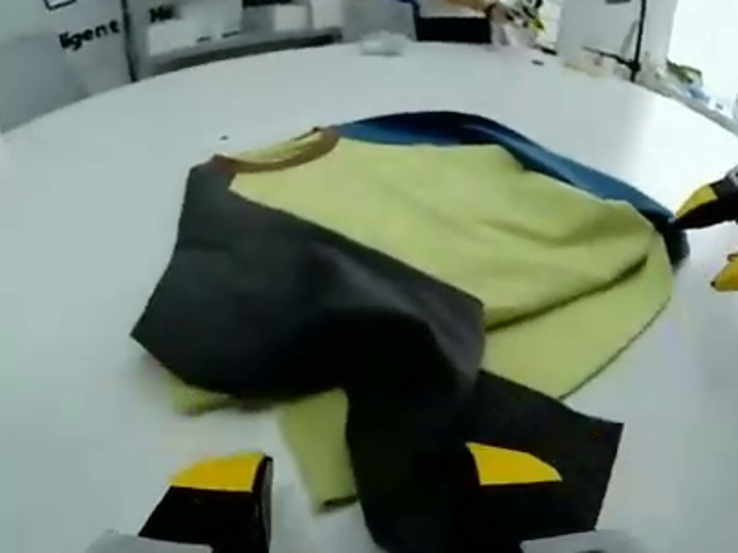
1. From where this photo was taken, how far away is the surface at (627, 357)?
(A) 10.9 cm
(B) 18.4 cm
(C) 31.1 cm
B
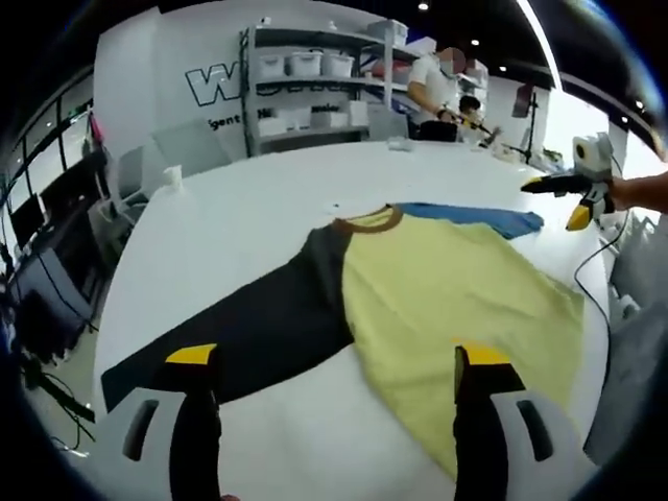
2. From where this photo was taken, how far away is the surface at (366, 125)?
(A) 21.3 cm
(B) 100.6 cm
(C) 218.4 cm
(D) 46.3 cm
C
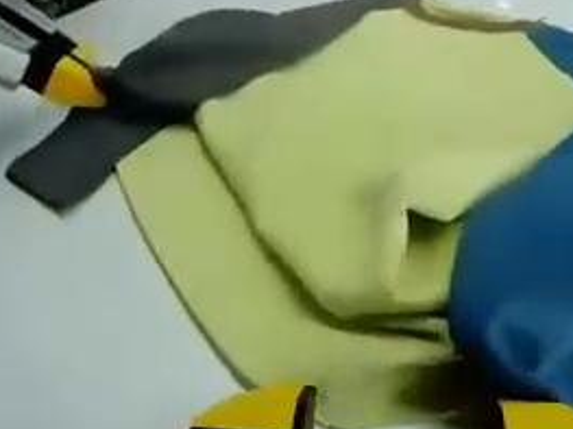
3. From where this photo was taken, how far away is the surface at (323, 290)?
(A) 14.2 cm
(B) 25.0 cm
A
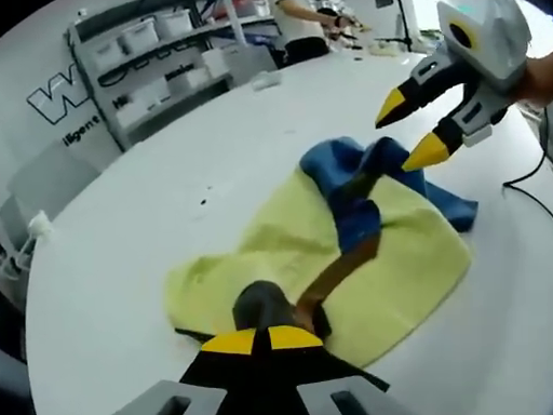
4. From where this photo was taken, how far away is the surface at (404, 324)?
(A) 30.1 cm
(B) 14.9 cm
B
